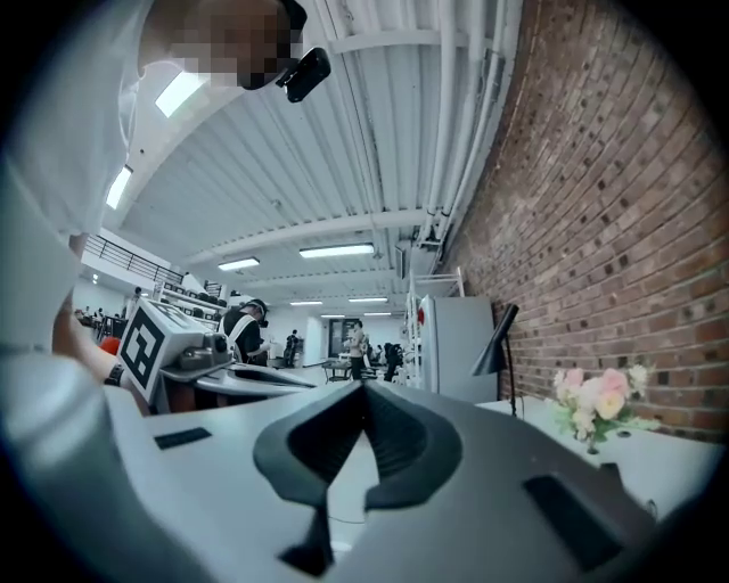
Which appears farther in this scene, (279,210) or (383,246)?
(383,246)

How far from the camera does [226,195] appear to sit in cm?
177.3

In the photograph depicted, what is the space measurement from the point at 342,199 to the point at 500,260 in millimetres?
1932

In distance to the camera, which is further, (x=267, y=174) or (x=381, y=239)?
(x=381, y=239)

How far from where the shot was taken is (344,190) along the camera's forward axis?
1.96 metres

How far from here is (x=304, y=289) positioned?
4507 millimetres

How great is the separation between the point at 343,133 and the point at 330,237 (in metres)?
1.74

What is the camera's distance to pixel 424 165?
1581 mm

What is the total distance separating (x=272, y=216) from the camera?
7.600ft

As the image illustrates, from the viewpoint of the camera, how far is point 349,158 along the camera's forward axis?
1.54 meters

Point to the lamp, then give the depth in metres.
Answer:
(498, 341), 0.518 metres

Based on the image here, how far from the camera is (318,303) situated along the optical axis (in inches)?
177.88

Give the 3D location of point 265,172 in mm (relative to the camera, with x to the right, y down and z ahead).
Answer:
(-1160, -1385, 1585)

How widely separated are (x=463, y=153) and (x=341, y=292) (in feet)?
12.45

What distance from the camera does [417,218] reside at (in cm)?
218.2

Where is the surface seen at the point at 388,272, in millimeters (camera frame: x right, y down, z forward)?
(534, -443, 3941)

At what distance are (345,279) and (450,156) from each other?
3226mm

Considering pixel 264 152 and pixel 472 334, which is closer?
pixel 472 334
